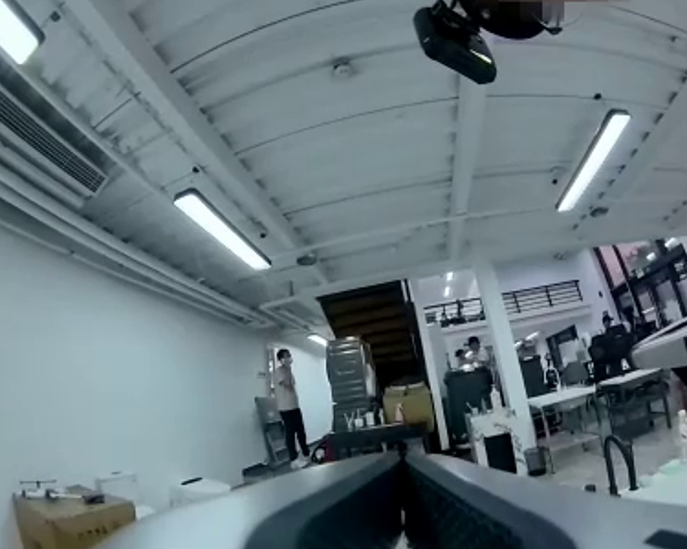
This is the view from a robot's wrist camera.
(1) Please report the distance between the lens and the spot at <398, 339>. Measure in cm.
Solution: About 431.2 cm
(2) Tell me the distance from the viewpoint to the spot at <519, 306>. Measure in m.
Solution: About 4.715 m
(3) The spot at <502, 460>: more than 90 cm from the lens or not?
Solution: Yes
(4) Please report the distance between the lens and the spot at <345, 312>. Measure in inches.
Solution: About 162.1 in
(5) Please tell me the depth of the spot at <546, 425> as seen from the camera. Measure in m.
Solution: About 2.132 m
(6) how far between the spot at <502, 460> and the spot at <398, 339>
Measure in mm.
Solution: About 2546 mm
